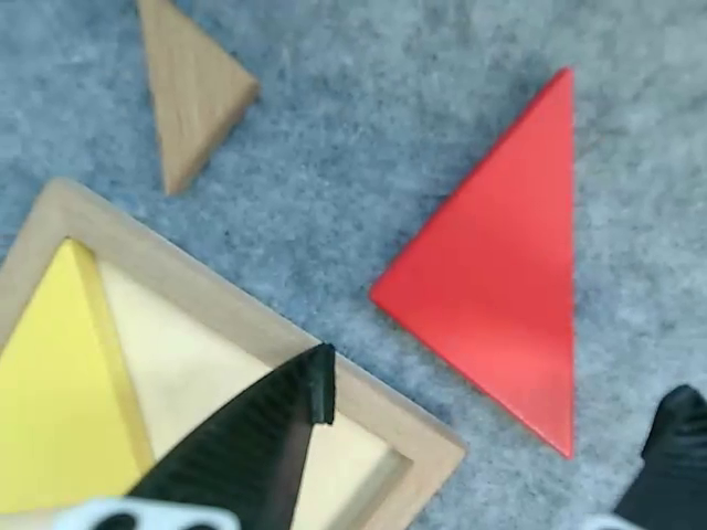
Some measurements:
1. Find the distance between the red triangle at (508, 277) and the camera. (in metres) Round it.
The camera is 0.12 m from the red triangle at (508, 277).
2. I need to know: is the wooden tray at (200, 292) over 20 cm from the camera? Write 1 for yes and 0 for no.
0
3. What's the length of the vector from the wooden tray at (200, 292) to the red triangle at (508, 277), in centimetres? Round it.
My estimate is 8 cm.
